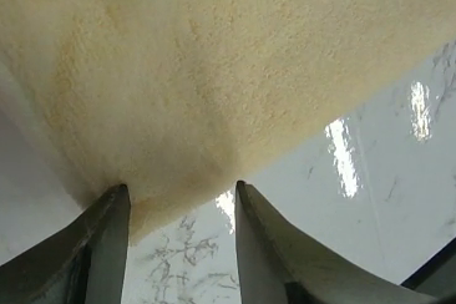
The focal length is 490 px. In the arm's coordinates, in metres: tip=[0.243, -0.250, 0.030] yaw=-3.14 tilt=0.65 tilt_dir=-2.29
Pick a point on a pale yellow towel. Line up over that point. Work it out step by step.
Pale yellow towel: at (172, 4)
Where the gripper would land: (164, 182)
Gap right in the image ~ 0.004 m
Gap up in the image ~ 0.056 m
Image right, in the arm's axes = (cos(yaw), sin(yaw)) = (cos(-3.14), sin(-3.14)) = (-1.000, -0.002)
Image up, in the arm's axes = (-sin(yaw), cos(yaw)) = (0.002, -1.000)
Move = gap right * image right + gap up * image up = 0.004 * (-1.000, -0.002) + 0.056 * (0.002, -1.000) = (-0.004, -0.056) m
New position = tip + move = (0.243, -0.250) + (-0.004, -0.056) = (0.239, -0.306) m
Distance to move = sqrt((-0.004)**2 + (-0.056)**2) = 0.056 m
Lined up to begin with (within 0.02 m)? 0.056 >= 0.02, so no
